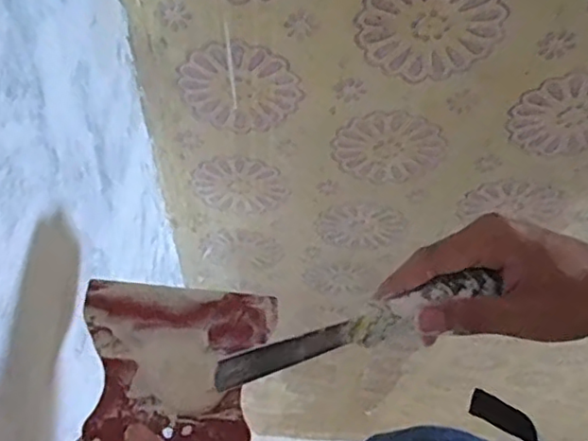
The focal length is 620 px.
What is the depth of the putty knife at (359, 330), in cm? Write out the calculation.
Edge pixels: (215, 386), (501, 275)
Real size parallel to the image plane ~ 17.7 cm
Size in pixels = sqrt((501 - 215)**2 + (386 - 275)**2) = 307 px
Depth = focal length * real size / size in pixels = 620 * 17.7 / 307 = 35.7 cm
